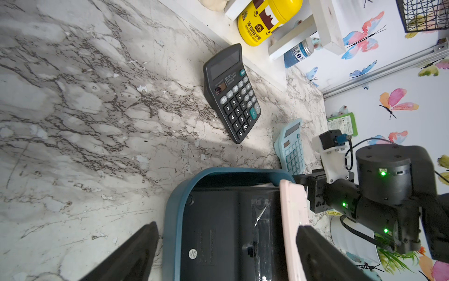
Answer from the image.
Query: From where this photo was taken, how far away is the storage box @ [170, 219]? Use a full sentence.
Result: The camera is separated from the storage box @ [170, 219] by 169 millimeters.
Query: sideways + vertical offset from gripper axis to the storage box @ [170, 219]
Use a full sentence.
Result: The alignment correction needed for the storage box @ [170, 219] in the gripper's own frame is 61 millimeters to the left and 57 millimeters down.
